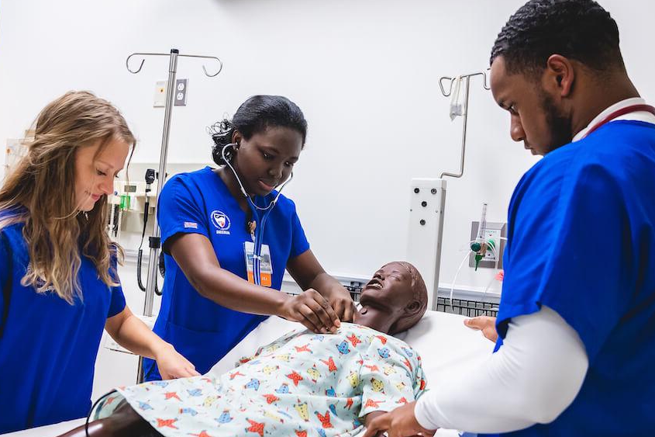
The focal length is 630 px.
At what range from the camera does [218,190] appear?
1.90m

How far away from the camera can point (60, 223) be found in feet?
4.40

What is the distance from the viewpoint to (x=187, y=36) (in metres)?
3.50

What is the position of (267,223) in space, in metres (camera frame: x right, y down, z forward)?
(-0.19, 0.02, 1.99)

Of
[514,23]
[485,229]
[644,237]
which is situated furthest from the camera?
[485,229]

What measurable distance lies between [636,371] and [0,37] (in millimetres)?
4487

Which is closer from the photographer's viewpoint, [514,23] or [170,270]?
[514,23]

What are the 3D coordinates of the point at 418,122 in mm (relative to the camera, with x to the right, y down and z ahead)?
(405, -425, 2794)

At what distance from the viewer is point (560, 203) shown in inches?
32.5

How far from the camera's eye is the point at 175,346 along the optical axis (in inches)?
71.1

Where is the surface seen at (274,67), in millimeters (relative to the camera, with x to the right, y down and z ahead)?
(-273, -770, 3209)

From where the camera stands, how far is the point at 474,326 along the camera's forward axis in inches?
78.9

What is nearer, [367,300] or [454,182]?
[367,300]

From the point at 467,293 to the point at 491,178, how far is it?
18.9 inches

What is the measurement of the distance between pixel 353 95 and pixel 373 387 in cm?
180

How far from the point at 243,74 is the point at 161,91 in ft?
1.90

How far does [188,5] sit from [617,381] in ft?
10.5

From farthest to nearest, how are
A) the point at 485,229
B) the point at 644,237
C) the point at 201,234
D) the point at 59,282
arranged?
1. the point at 485,229
2. the point at 201,234
3. the point at 59,282
4. the point at 644,237

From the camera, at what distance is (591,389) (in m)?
0.85

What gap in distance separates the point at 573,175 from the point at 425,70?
2065mm

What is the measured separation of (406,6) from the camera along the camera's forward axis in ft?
9.38

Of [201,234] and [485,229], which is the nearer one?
[201,234]

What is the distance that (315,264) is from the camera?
2.12 m
